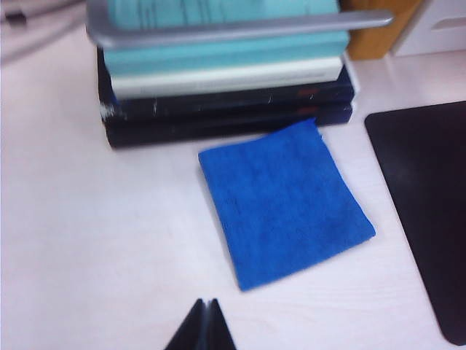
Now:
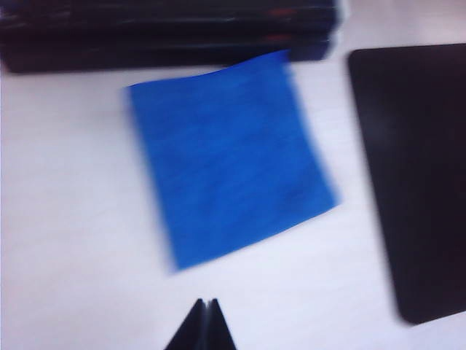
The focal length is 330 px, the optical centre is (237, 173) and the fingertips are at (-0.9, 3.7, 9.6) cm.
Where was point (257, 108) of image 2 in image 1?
[297, 161]
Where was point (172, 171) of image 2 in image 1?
[235, 212]
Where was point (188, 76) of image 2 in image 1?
[244, 142]
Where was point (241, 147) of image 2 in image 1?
[287, 191]
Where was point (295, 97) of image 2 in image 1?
[326, 152]
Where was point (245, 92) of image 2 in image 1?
[287, 151]
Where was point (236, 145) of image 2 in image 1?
[283, 190]
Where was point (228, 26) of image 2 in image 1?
[269, 105]
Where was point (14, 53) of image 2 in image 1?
[117, 134]
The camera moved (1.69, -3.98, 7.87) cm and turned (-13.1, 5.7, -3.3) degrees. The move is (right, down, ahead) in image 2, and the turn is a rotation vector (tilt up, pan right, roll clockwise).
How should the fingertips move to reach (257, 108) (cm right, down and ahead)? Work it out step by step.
Same point in image 1: (297, 161)
Lens distortion: small
Corrected for the turn = (297, 161) rotated by (13.1, -5.7, 3.3) degrees = (268, 87)
Disparity in y = 87 - 108 = -21 px
Pixels from centre = 87 - 173 = -86 px
Depth = (focal length * move down - pixels from centre * move ahead) / disparity = (330 * (-3.98) - (-86) * 7.87) / (-21) = (-1313.4 - (-676.82)) / (-21) = -636.58 / (-21) = 30.3 cm
Right of the camera = (x - centre x) * depth / focal length = (257 - 237) * 30.3 / 330 = 1.8 cm
Down from the camera = (y - centre y) * depth / focal length = (108 - 173) * 30.3 / 330 = -6.0 cm
Offset = (right, down, depth) - fingertips = (1.8, -6.0, 30.3) - (-0.9, 3.7, 9.6) = (2.7, -9.7, 20.7) cm
Between the fingers? no
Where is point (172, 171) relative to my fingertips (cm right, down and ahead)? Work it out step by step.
Same point in image 1: (235, 212)
Lens distortion: small
Corrected for the turn = (235, 212) rotated by (13.1, -5.7, 3.3) degrees = (202, 135)
Disparity in y = 135 - 171 = -36 px
Pixels from centre = 135 - 173 = -38 px
Depth = (focal length * move down - pixels from centre * move ahead) / disparity = (330 * (-3.98) - (-38) * 7.87) / (-36) = (-1313.4 - (-299.06)) / (-36) = -1014.34 / (-36) = 28.2 cm
Right of the camera = (x - centre x) * depth / focal length = (172 - 237) * 28.2 / 330 = -5.6 cm
Down from the camera = (y - centre y) * depth / focal length = (171 - 173) * 28.2 / 330 = -0.2 cm
Offset = (right, down, depth) - fingertips = (-5.6, -0.2, 28.2) - (-0.9, 3.7, 9.6) = (-4.7, -3.9, 18.6) cm
Between the fingers? no
